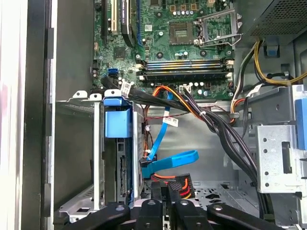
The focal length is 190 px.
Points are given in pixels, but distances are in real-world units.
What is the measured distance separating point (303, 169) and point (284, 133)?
0.035 m

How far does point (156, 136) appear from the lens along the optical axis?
0.339 m

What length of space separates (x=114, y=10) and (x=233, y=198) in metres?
0.354

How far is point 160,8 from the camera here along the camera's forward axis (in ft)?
1.115

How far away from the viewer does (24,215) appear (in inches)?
6.74

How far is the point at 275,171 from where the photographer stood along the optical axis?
0.170 m

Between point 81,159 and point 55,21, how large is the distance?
0.188 meters

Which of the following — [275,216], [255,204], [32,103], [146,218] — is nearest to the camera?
[146,218]

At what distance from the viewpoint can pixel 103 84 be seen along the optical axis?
12.35 inches

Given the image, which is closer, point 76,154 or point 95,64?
point 76,154

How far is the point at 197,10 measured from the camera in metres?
0.333

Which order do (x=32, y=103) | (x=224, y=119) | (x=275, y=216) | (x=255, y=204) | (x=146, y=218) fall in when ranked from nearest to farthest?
(x=146, y=218) → (x=32, y=103) → (x=275, y=216) → (x=255, y=204) → (x=224, y=119)

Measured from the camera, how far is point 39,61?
0.593 ft

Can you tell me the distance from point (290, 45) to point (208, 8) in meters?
0.156

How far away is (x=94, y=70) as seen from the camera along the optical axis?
1.089 feet

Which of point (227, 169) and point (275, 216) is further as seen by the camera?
point (227, 169)

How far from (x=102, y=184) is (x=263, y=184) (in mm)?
153

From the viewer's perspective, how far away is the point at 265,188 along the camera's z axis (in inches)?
6.68

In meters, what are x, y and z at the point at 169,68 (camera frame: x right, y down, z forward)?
(0.029, -0.084, 0.322)

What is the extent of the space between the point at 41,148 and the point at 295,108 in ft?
0.781

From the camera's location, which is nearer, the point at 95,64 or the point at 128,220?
the point at 128,220

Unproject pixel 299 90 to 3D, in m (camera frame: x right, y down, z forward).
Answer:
(0.136, -0.025, 0.173)

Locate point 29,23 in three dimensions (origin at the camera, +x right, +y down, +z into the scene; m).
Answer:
(-0.121, -0.092, 0.184)
